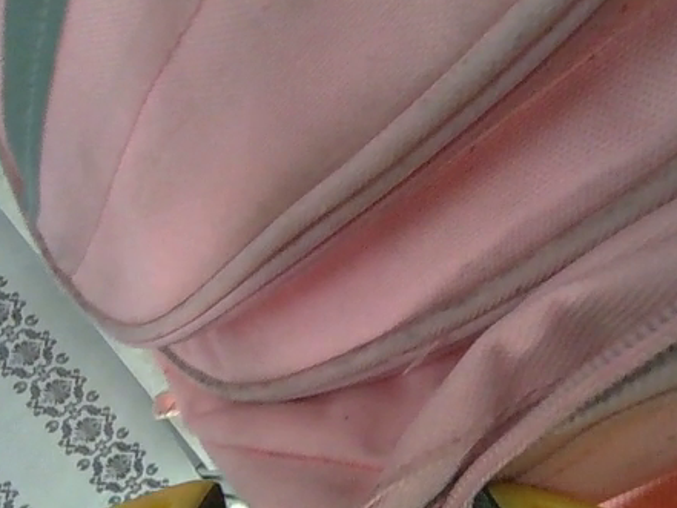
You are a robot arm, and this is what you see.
Which is more close to camera, the spot at 481,501 or the spot at 40,505?
A. the spot at 481,501
B. the spot at 40,505
=> A
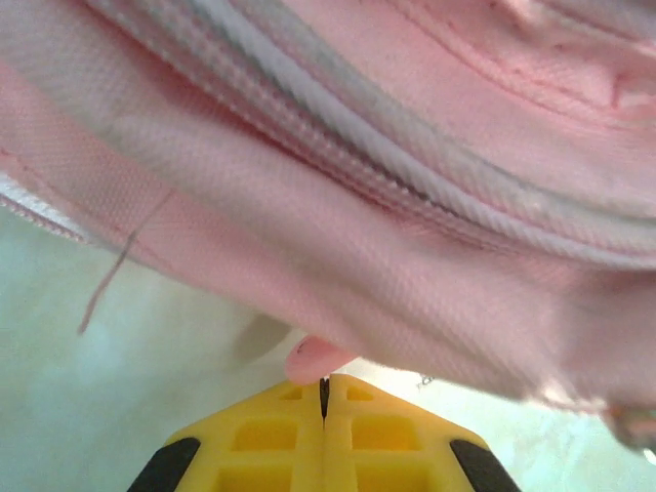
Which is more close to camera, the spot at 464,424 or the spot at 139,455?
A. the spot at 139,455
B. the spot at 464,424
=> A
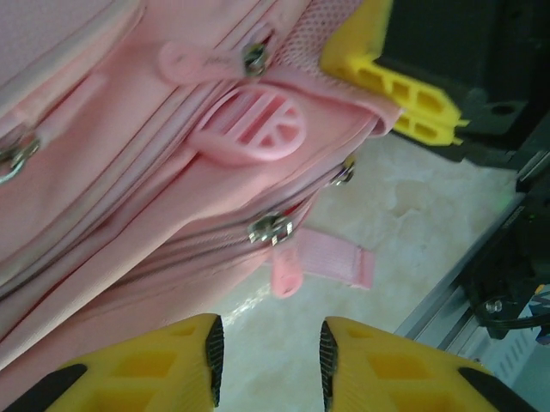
Which is more close to camera, the spot at 227,71 or the spot at 48,208?
A. the spot at 48,208
B. the spot at 227,71
=> A
